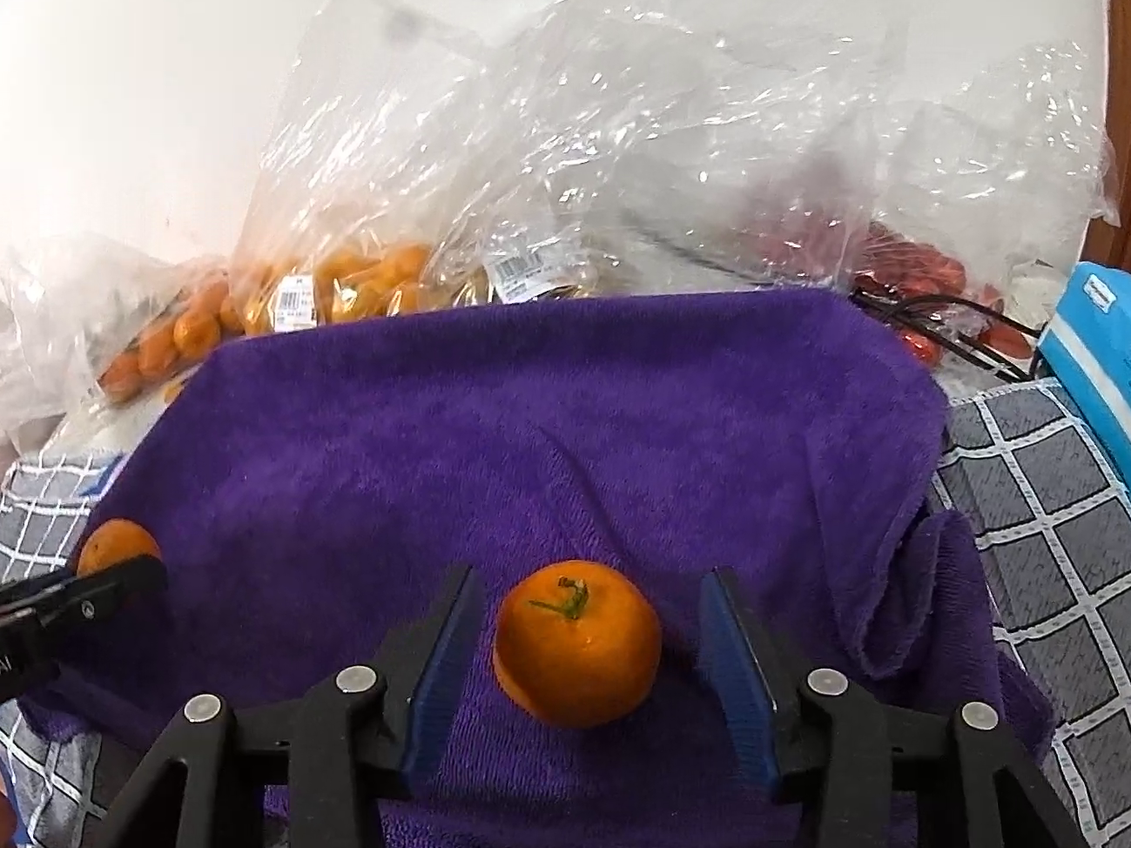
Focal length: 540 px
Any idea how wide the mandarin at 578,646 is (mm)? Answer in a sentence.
The mandarin at 578,646 has a width of 40 mm.
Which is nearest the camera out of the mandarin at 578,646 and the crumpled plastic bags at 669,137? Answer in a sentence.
Between the mandarin at 578,646 and the crumpled plastic bags at 669,137, the one closer to the camera is the mandarin.
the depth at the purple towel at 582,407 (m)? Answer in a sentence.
The range from the camera to the purple towel at 582,407 is 0.222 m.
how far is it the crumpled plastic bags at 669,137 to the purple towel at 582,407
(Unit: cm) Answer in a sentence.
The crumpled plastic bags at 669,137 and the purple towel at 582,407 sit about 12.3 cm from each other.
